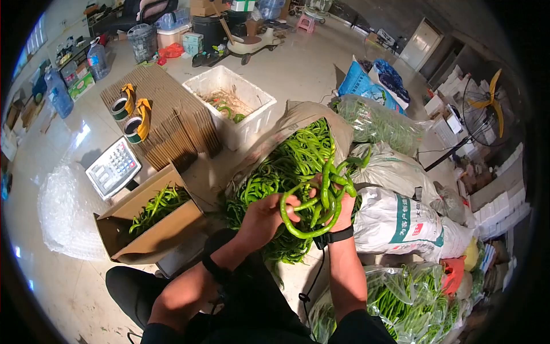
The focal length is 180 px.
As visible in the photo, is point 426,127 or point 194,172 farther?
point 426,127

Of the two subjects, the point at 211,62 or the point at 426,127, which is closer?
the point at 426,127

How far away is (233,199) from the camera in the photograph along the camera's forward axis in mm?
826

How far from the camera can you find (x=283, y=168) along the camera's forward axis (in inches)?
31.37

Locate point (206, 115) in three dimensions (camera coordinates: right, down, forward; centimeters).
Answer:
(-25.1, -18.7, 66.5)

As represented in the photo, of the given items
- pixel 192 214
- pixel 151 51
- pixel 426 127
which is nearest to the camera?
pixel 192 214

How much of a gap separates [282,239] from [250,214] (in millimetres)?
465

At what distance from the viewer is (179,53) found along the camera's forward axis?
1.37 metres

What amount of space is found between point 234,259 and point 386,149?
43.80 inches

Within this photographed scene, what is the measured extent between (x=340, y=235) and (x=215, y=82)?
4.076ft

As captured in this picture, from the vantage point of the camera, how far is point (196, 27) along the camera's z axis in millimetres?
1317

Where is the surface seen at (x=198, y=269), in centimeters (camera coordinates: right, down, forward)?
(-13.4, 20.4, 27.1)

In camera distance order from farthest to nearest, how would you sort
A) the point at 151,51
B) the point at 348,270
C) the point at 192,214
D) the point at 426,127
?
the point at 151,51 → the point at 426,127 → the point at 192,214 → the point at 348,270

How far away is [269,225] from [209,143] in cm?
63.4

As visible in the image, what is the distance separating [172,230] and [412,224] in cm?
108.6

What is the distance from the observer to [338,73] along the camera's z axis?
5.971 feet

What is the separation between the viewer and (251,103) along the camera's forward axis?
1147 millimetres

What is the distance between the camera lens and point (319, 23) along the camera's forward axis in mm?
3327

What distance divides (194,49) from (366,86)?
170.2 cm

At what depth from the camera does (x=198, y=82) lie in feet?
3.32

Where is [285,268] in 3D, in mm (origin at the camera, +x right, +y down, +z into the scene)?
(86, 532, 767)

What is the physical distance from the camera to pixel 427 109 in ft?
7.02

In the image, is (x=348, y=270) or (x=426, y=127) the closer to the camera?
(x=348, y=270)
